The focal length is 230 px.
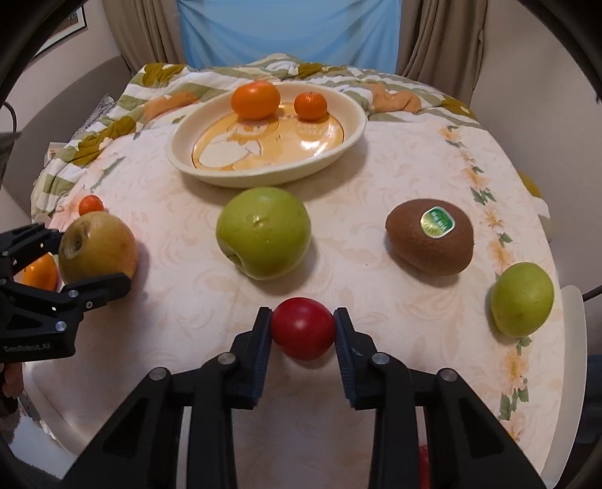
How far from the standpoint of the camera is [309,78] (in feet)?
2.534

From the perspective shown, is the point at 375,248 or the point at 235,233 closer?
the point at 235,233

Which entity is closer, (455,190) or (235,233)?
(235,233)

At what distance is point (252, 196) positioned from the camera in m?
0.120

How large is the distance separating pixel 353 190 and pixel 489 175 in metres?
0.189

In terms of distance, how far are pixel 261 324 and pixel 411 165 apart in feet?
0.662

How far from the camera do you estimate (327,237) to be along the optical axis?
0.530 feet

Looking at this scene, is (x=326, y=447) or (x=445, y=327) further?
(x=445, y=327)

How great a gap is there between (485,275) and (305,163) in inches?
6.51

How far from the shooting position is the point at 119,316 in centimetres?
13.5

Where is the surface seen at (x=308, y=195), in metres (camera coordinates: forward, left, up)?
(0.181, -0.006, 0.049)

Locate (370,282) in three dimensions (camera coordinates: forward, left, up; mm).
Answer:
(144, -45, -17)

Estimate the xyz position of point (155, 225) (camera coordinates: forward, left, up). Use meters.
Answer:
(0.175, 0.129, 0.028)

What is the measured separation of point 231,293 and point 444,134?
0.328 meters

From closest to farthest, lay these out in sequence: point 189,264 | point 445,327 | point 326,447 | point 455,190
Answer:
1. point 326,447
2. point 445,327
3. point 189,264
4. point 455,190

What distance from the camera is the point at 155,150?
24.0 cm

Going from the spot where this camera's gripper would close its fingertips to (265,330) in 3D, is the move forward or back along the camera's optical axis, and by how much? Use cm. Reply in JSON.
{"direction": "back", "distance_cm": 2.8}

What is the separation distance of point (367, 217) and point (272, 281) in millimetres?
86

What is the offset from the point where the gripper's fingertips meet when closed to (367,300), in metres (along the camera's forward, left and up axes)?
(0.009, -0.040, 0.009)

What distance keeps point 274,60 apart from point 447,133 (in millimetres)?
1053

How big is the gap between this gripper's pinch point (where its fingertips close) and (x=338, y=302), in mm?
26

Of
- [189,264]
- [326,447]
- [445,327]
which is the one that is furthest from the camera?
[189,264]

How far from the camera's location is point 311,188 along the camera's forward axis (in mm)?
185

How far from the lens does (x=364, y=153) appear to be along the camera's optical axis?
0.208 m

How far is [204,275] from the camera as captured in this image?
0.493ft

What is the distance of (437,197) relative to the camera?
180mm

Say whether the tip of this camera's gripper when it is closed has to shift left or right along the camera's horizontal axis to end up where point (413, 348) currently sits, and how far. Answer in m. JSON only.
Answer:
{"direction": "right", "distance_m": 0.068}
